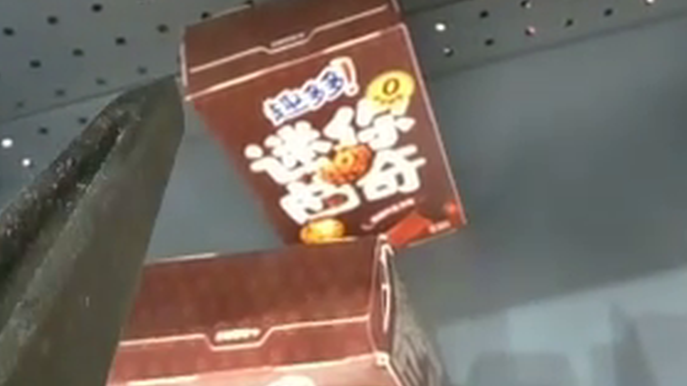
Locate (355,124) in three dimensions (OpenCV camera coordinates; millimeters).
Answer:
(7, -30, 357)

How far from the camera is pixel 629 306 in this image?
0.386m

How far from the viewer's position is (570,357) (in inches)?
14.95

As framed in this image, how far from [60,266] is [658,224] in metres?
0.372

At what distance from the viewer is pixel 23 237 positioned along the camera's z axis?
0.093 meters

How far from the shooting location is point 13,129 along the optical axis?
0.510 m

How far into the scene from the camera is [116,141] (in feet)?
0.354

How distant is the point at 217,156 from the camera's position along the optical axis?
0.504 meters

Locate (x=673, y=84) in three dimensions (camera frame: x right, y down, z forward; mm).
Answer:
(194, -63, 453)

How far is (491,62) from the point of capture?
0.501 m

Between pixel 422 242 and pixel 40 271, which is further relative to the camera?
pixel 422 242

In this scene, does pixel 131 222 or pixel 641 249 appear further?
pixel 641 249

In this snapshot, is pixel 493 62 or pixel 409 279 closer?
pixel 409 279

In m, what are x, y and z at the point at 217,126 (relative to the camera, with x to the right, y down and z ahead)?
(-0.050, -0.028, 0.341)

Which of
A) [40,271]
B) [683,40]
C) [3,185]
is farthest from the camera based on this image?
[3,185]

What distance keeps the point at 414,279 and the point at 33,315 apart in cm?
35.3

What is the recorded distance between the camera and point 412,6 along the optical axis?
464mm

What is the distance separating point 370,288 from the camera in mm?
251

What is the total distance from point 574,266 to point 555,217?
1.25 inches

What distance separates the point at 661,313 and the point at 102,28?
32.9 cm

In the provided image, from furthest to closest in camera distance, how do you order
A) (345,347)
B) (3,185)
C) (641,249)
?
(3,185) → (641,249) → (345,347)

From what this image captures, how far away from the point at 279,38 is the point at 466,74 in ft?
0.660

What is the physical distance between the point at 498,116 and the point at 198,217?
187 mm
